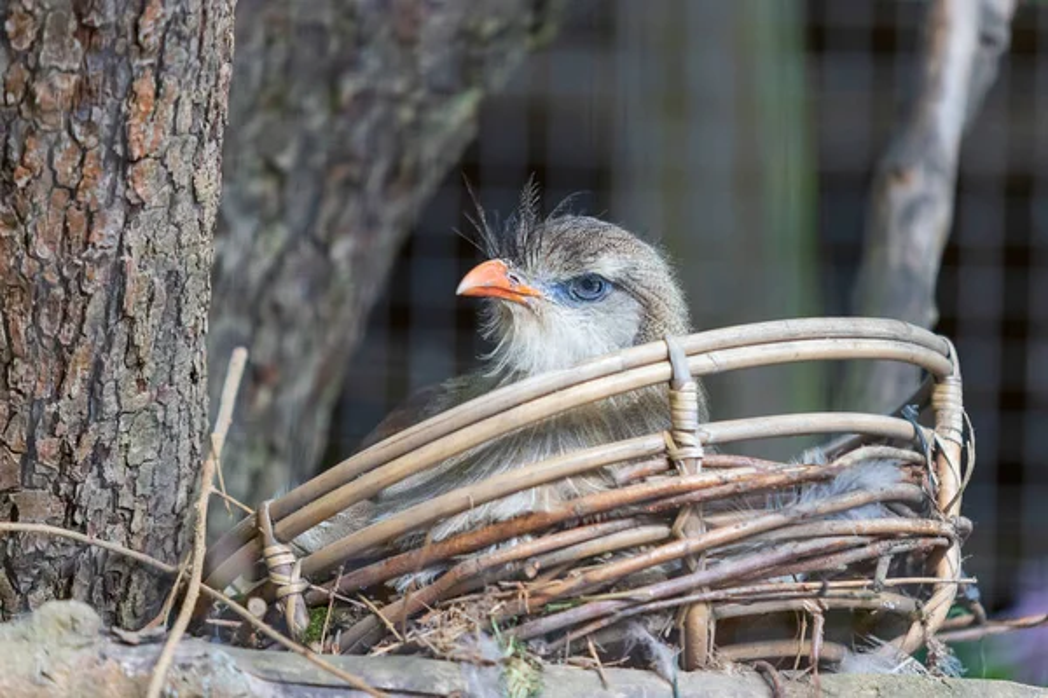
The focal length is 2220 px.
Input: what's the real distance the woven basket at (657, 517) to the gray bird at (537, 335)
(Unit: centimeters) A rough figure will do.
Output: 22
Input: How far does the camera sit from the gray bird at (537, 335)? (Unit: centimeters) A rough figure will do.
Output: 120
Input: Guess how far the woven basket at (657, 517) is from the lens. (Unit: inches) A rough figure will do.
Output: 40
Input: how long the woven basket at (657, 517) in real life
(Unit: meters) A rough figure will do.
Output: 0.34
